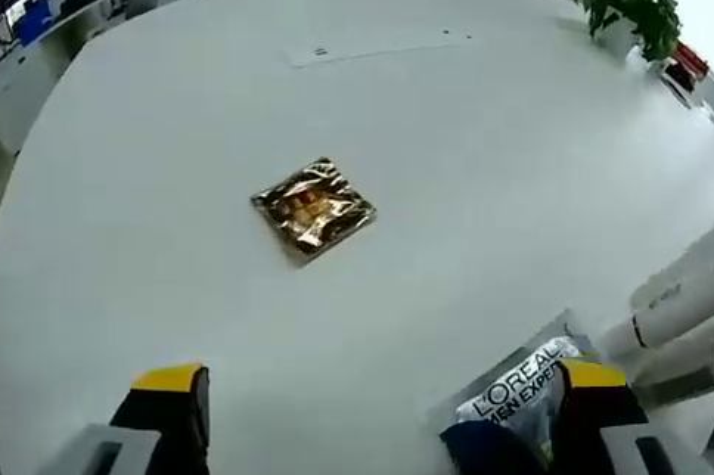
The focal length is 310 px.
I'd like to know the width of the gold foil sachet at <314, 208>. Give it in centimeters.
I'd estimate 5.9 centimeters.

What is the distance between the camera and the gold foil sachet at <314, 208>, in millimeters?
That's 203 millimeters.

